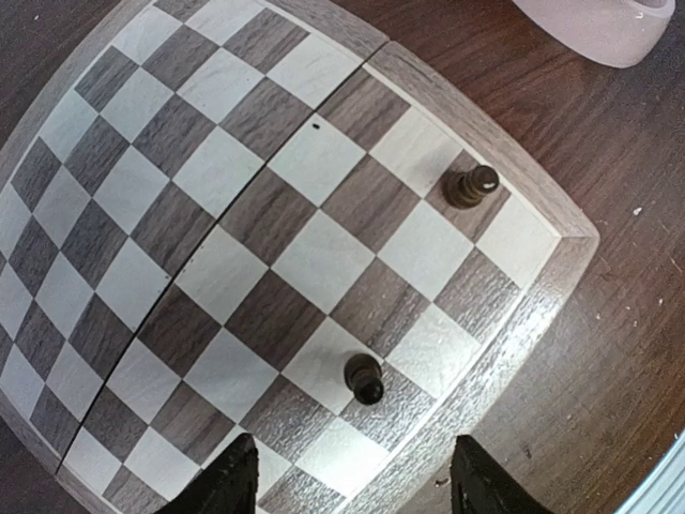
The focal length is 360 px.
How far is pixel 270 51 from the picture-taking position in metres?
0.14

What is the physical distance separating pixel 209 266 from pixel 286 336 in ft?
0.14

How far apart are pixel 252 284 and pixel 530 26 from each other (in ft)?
0.75

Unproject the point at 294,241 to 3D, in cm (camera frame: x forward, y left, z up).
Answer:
(14.1, 2.3, 1.0)

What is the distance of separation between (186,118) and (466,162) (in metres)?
0.12

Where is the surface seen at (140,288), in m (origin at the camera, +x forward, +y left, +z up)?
(0.135, 0.090, -0.009)

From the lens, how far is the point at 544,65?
17.9 cm

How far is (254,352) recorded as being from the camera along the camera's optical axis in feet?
0.46

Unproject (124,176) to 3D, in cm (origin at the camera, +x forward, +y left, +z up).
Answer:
(13.6, 10.2, 4.1)

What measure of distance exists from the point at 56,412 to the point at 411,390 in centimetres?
17.6

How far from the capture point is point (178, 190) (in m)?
0.14

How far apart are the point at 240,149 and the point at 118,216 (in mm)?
63

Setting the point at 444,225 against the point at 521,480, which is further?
the point at 521,480

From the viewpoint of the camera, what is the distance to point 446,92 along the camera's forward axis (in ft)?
0.48

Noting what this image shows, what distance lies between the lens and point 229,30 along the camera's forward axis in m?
0.14

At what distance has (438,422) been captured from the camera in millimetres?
145

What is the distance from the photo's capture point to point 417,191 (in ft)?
0.48

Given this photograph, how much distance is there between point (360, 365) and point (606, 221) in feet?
0.56

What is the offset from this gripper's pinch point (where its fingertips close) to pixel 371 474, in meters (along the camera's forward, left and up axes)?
(0.049, -0.008, -0.039)

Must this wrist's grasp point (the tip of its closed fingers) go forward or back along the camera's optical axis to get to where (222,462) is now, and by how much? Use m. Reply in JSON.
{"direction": "back", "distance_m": 0.019}

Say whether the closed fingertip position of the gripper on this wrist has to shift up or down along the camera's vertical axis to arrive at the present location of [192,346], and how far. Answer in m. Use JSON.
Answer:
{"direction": "up", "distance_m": 0.020}

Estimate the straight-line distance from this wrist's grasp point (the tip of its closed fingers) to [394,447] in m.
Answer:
0.06

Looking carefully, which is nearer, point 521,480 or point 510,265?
point 510,265

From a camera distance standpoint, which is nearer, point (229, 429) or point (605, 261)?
point (229, 429)

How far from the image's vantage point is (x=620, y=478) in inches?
7.02
